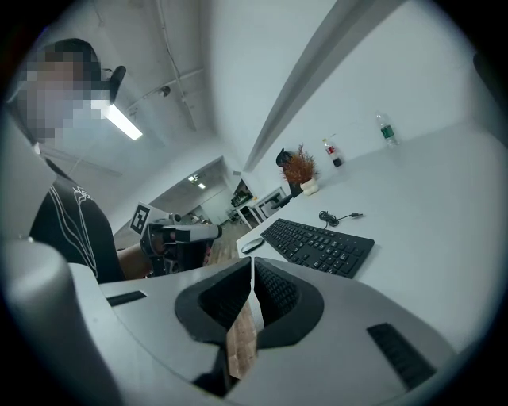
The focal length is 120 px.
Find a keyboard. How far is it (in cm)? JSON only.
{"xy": [317, 245], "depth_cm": 25.3}
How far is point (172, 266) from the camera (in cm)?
17.7
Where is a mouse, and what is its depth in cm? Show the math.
Pixel: (252, 245)
Edge pixels: (241, 252), (262, 238)
Span in pixels = √((262 - 241)² + (252 - 238)²) = 25 px
Real span ≈ 11.4 cm
Distance from the camera = focal length × real span / span in pixels = 120 × 11.4 / 25 = 54.7 cm
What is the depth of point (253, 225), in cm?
359.0
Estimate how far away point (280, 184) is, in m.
2.025
